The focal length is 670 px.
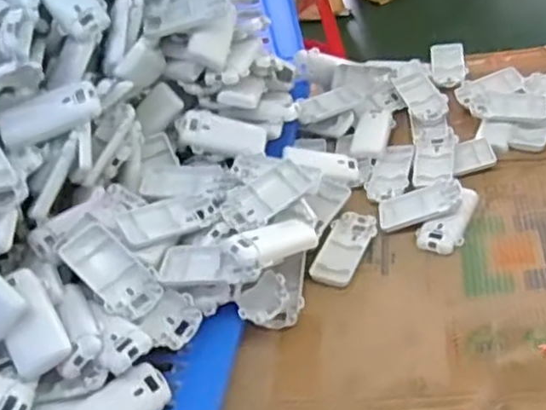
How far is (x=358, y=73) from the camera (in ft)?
2.88

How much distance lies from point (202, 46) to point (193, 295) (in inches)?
11.09

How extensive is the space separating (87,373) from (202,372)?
0.312 feet

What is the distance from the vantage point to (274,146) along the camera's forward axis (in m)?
0.78

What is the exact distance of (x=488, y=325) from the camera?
0.61 metres

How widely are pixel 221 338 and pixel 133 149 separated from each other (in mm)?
234

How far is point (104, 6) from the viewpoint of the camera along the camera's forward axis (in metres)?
0.71

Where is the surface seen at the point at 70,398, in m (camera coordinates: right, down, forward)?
(-0.160, 0.156, 0.574)

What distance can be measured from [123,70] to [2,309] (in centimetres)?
26.6

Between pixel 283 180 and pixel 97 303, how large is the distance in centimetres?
21.1

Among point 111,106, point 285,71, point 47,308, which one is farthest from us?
point 285,71

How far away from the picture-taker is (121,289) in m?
0.63

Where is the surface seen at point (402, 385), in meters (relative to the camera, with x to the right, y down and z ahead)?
(0.118, 0.162, 0.589)

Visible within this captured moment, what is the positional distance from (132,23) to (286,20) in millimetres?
192

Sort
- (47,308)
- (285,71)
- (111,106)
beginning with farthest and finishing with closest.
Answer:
(285,71)
(111,106)
(47,308)

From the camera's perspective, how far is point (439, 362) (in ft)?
1.95

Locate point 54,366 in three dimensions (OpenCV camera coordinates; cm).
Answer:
(-17.5, 13.2, 58.4)

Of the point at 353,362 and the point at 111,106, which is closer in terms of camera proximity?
the point at 353,362

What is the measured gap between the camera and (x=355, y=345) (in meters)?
0.63

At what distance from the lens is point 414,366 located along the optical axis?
60.0 cm

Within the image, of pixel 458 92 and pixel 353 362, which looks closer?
pixel 353 362

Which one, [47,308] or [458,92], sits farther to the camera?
[458,92]

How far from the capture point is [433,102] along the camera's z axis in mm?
829
